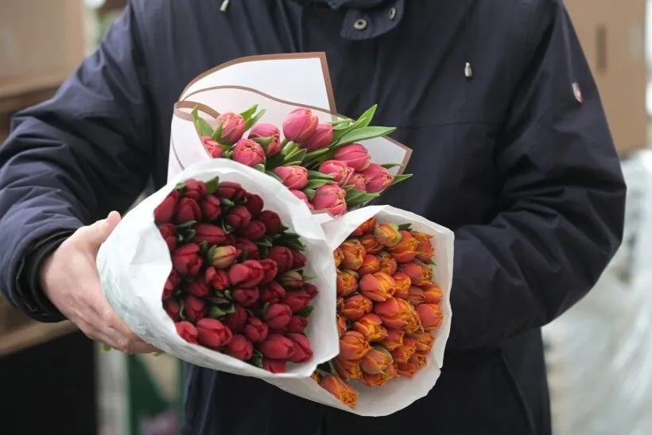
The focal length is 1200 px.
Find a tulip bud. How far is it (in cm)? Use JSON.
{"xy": [340, 390], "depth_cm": 130.2}
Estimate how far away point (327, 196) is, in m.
1.284
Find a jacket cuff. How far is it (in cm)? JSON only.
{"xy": [33, 279], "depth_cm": 150.5}
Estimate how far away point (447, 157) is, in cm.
165.7
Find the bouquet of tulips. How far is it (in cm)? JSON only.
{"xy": [224, 273], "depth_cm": 118.8}
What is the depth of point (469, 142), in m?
1.660
